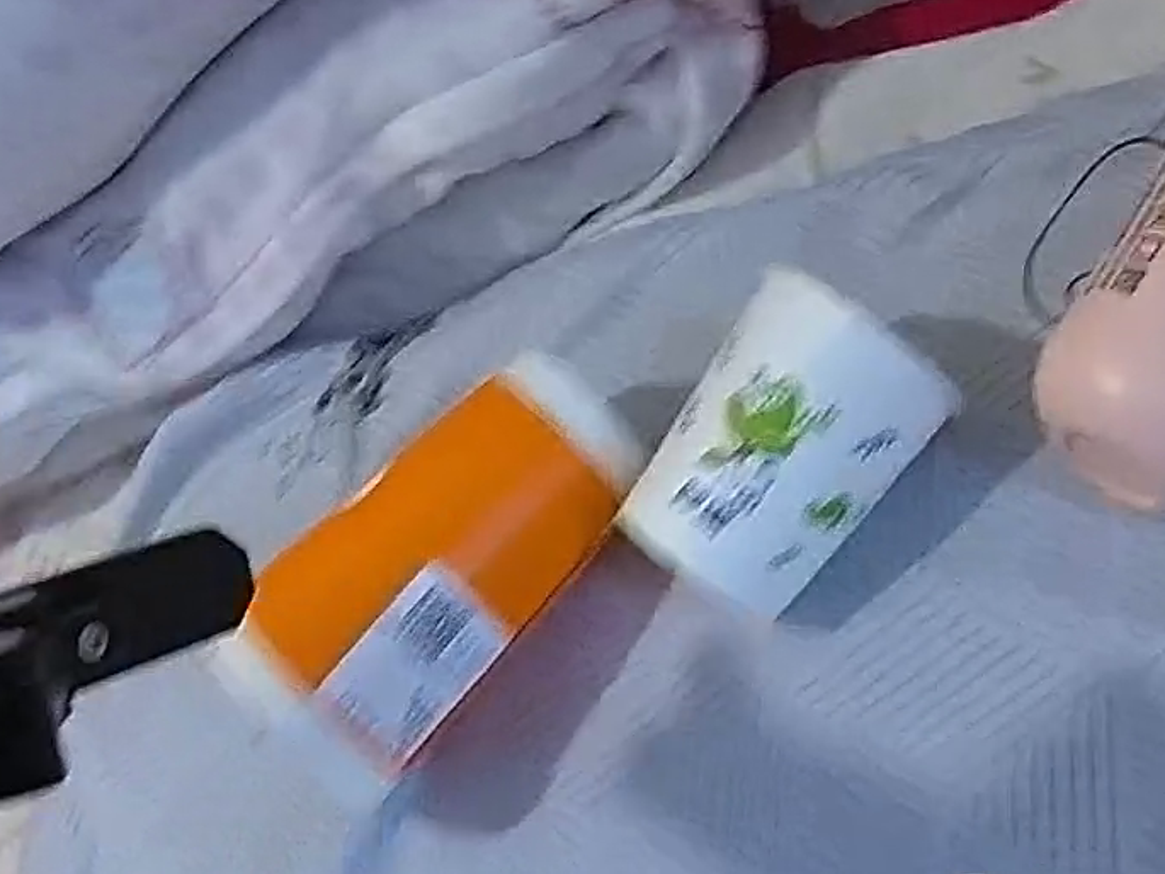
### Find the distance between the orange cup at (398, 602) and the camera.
0.350 m.

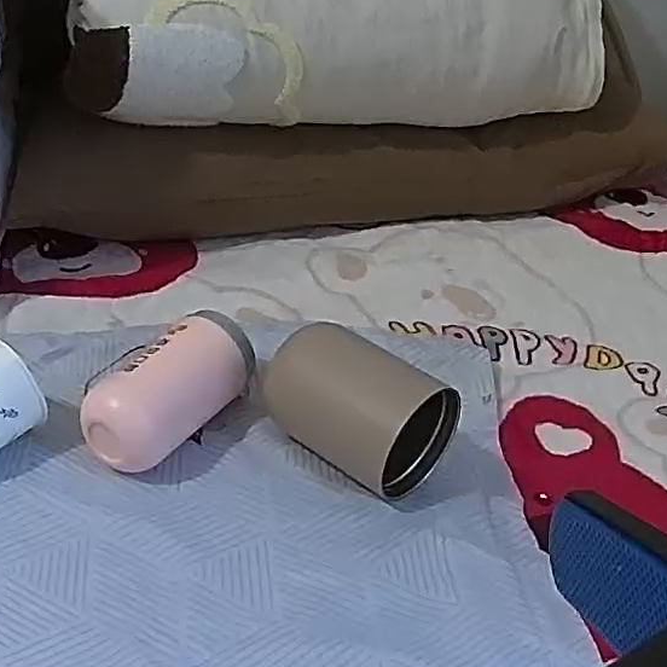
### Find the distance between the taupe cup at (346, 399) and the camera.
0.515 m.

